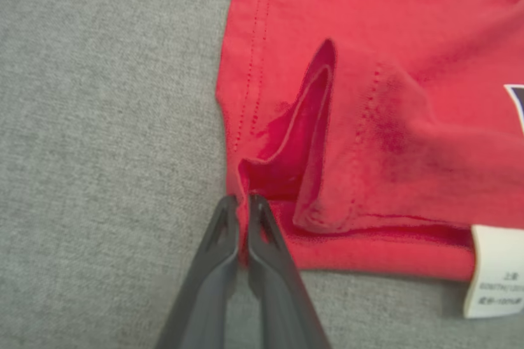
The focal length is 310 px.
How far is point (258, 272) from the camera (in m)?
0.07
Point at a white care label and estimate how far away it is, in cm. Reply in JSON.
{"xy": [503, 270], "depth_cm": 9.8}
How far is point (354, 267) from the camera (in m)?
0.10
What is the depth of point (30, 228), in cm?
8.9
